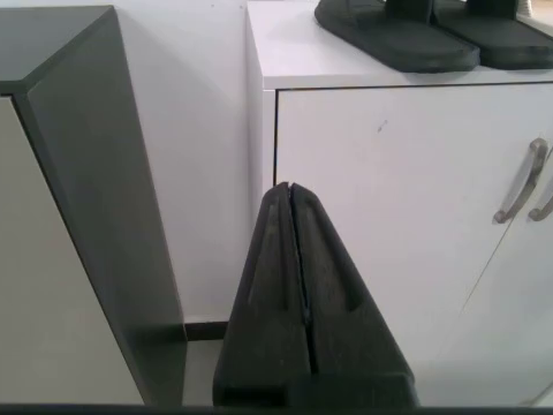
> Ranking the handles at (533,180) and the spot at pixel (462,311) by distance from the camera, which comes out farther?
The spot at pixel (462,311).
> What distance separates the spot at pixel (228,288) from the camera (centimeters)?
Around 79.6 centimeters.
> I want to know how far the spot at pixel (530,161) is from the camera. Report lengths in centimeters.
Around 34.8 centimeters.
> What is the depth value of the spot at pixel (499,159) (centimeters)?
Around 34.3 centimeters.
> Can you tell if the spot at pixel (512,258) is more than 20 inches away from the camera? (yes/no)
No.
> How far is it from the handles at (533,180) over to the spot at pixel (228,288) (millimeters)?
Around 591 millimeters.
